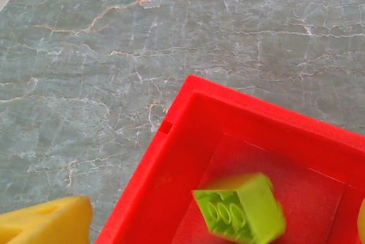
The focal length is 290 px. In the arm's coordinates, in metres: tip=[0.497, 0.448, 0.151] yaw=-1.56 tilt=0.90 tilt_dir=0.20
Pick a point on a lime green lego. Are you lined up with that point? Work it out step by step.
Lime green lego: pixel (241, 208)
Spot straight below the gripper: (258, 220)
Error right in the picture ≈ -0.010 m
Error up in the picture ≈ 0.007 m
Picture right, in the arm's axes = (cos(yaw), sin(yaw)) = (cos(-1.56), sin(-1.56)) = (0.011, -1.000)
Picture up, in the arm's axes = (-sin(yaw), cos(yaw)) = (1.000, 0.011)
Move = error right × picture right + error up × picture up = -0.010 × (0.011, -1.000) + 0.007 × (1.000, 0.011) = (0.007, 0.010) m
Goal = tip + move = (0.497, 0.448) + (0.007, 0.010) = (0.504, 0.458) m
Distance to move = √(0.007² + 0.010²) = 0.012 m
Lined up (within 0.02 m)? 0.012 < 0.02, so yes
